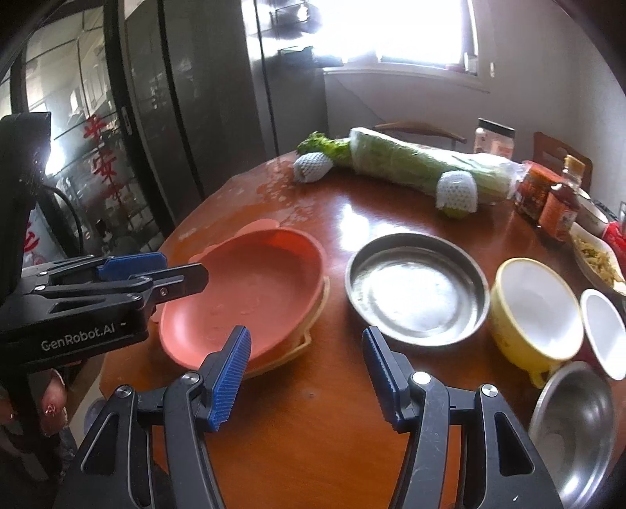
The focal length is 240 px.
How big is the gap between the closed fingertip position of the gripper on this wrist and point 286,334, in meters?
0.03

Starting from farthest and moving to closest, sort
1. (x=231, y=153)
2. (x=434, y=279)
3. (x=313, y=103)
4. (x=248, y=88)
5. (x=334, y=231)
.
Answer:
(x=313, y=103)
(x=231, y=153)
(x=248, y=88)
(x=334, y=231)
(x=434, y=279)

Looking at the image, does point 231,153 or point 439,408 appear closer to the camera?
point 439,408

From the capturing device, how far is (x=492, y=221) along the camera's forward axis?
0.966 feet

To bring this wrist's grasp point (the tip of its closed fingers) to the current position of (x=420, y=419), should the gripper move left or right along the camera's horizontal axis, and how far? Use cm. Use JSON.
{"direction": "right", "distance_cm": 3.2}

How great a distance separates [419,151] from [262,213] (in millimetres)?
262

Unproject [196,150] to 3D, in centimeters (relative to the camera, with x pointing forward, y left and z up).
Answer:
(96.9, 54.1, 56.7)

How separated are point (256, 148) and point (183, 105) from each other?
1.546 ft

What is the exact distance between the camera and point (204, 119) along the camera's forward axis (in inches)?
32.59

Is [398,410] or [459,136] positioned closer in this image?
[398,410]

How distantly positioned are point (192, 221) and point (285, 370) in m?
0.30

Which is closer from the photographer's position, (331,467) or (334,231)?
(331,467)

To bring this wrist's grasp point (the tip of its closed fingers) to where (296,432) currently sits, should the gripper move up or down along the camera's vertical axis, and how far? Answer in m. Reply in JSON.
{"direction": "down", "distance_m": 0.077}

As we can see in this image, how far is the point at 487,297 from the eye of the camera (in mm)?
173

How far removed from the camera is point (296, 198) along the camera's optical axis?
14.72 inches

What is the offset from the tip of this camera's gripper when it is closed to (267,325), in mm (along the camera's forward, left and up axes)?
(60, 35, -9)

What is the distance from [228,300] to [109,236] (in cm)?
132.2

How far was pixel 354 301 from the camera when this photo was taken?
0.19 meters

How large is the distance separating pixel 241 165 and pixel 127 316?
989 millimetres

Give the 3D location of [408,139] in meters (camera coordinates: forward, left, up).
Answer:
(1.102, -0.542, 0.699)

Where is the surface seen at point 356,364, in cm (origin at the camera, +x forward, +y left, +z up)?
(17.5, -3.7, -7.4)

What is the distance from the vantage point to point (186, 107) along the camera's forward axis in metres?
0.81

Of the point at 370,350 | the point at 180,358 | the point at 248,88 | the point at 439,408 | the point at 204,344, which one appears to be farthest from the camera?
the point at 248,88

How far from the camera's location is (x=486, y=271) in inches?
8.90

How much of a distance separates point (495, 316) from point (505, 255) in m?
0.15

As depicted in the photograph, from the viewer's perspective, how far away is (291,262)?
0.23 metres

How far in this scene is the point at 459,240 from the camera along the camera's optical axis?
26.8 cm
